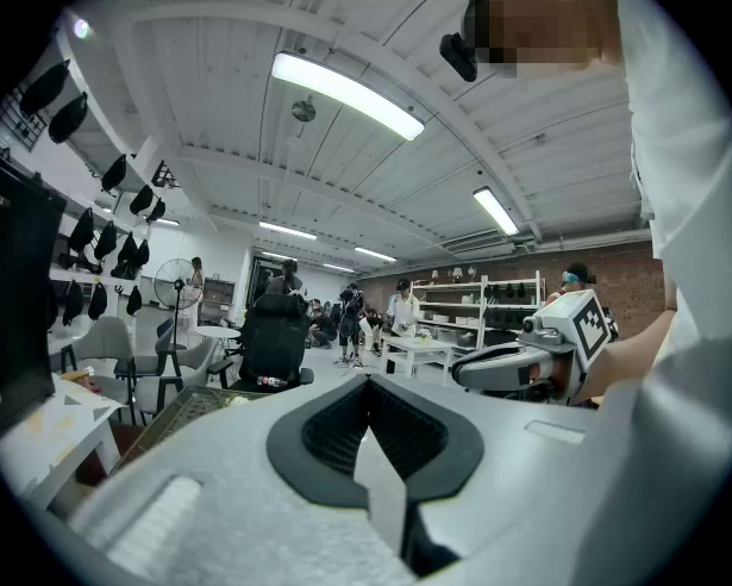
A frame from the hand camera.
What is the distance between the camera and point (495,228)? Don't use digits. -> two hundred eighty-four centimetres
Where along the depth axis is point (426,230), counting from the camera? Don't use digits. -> three hundred fifty-three centimetres
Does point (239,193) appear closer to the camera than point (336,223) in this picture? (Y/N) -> Y
